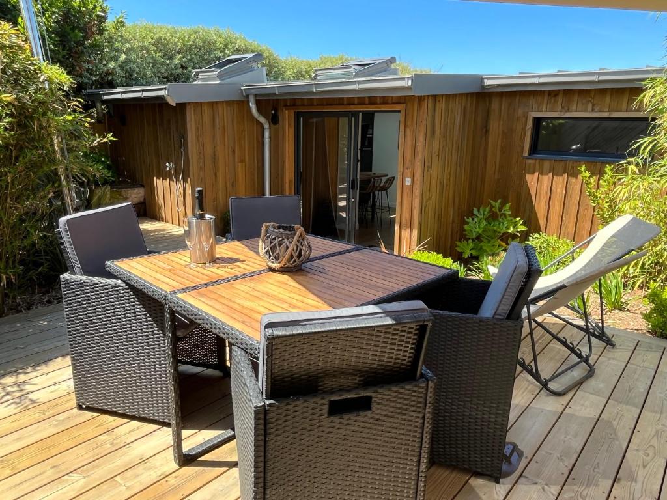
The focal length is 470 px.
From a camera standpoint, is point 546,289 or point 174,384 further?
point 546,289

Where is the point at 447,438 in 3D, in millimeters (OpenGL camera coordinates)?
(493, -814, -2031)

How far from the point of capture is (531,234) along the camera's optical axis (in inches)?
222

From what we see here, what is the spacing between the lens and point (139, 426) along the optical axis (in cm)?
236

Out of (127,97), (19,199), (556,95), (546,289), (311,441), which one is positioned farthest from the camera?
(127,97)

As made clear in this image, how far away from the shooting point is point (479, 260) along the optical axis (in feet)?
19.6

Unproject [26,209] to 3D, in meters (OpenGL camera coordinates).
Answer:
(-2.44, 0.32, -3.74)

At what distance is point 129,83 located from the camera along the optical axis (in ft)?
48.0

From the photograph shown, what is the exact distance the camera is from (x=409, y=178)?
541cm

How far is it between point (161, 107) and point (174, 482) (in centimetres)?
628

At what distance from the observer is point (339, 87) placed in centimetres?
531

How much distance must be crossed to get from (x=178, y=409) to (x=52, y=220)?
3001 mm

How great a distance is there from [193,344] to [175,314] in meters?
0.68

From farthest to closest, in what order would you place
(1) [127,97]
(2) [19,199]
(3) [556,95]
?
(1) [127,97] → (3) [556,95] → (2) [19,199]

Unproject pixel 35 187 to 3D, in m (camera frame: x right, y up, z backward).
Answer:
(-2.45, 0.51, -3.86)

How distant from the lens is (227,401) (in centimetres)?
260

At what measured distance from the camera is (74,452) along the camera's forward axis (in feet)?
7.06

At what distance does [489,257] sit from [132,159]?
6.12 meters

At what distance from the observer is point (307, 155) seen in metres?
6.66

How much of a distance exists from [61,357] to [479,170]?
16.2 feet

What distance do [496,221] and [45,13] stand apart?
24.2ft

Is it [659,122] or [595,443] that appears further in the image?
[659,122]

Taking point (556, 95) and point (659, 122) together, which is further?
point (556, 95)
